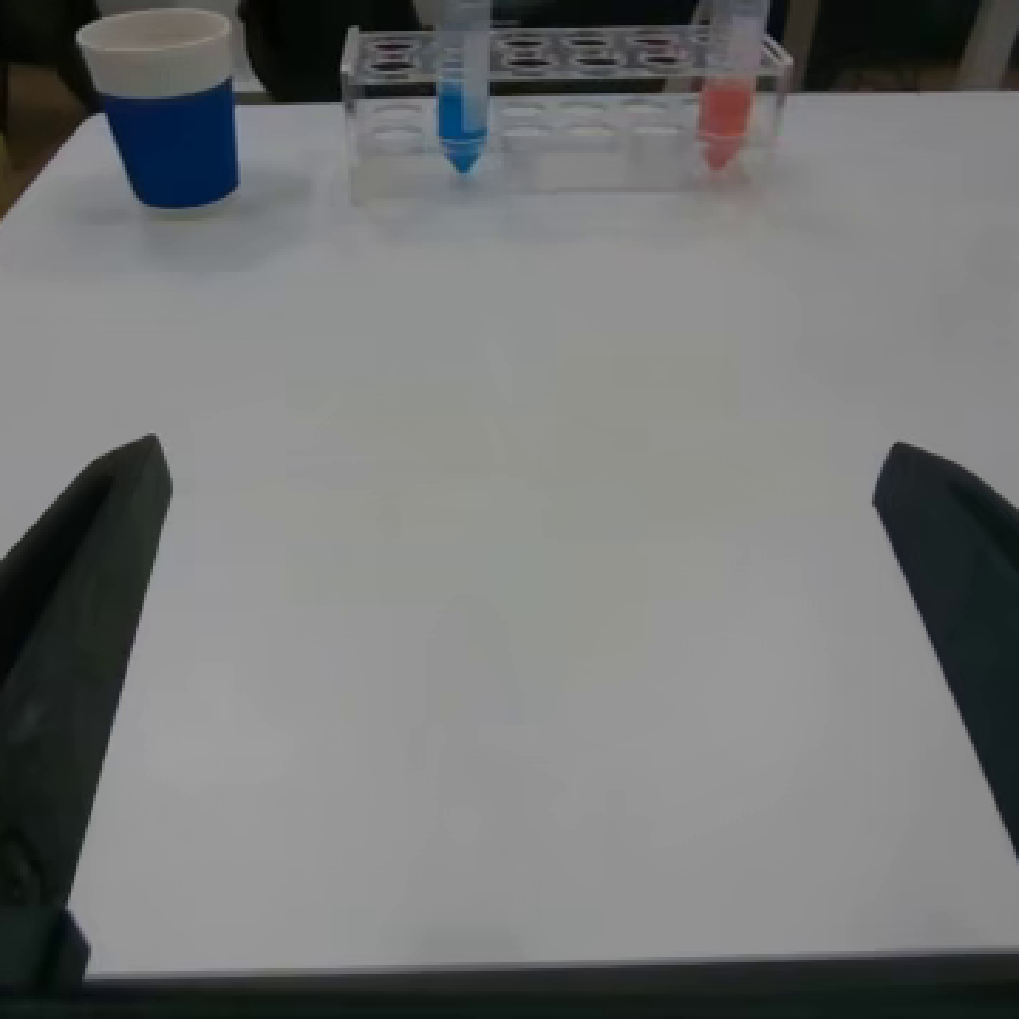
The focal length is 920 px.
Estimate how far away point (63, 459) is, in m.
0.350
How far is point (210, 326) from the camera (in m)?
0.419
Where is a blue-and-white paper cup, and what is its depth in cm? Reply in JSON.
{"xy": [157, 52], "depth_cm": 43.5}
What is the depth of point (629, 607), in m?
0.292
